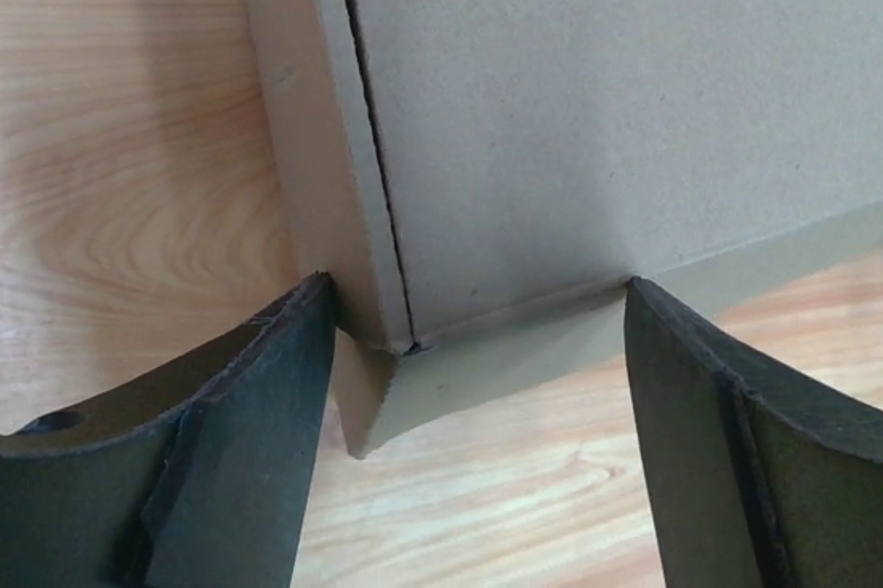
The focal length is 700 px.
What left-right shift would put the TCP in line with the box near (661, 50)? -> 39mm right
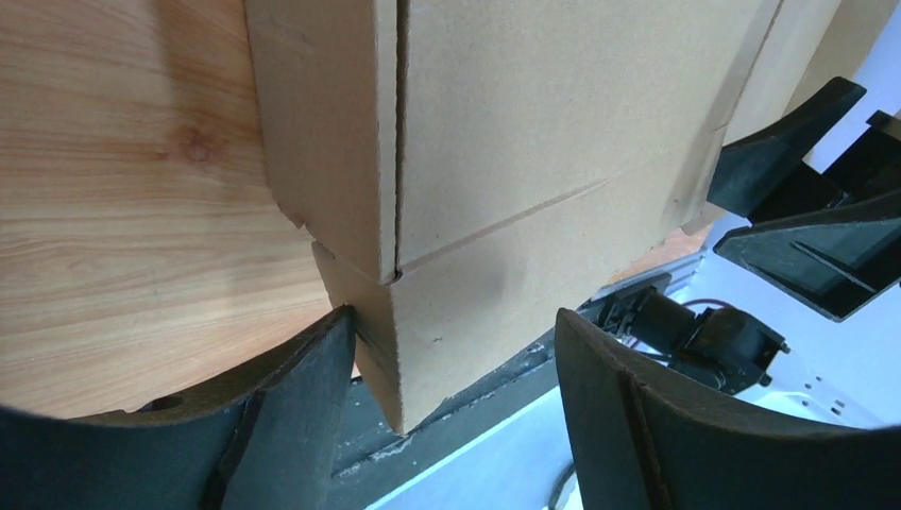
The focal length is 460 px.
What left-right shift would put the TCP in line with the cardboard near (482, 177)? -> 8mm right
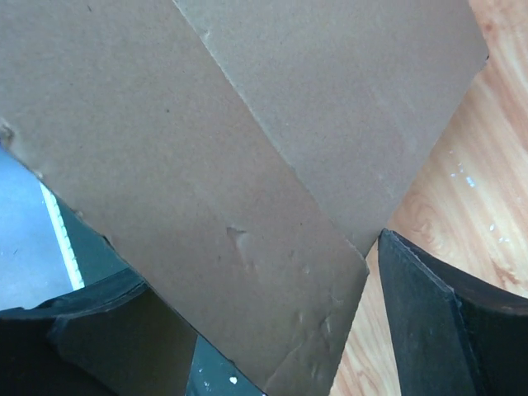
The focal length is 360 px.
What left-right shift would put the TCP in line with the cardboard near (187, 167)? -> 22mm left
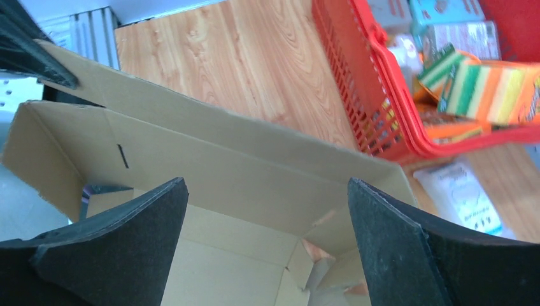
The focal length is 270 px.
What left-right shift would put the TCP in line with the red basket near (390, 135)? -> 161mm right
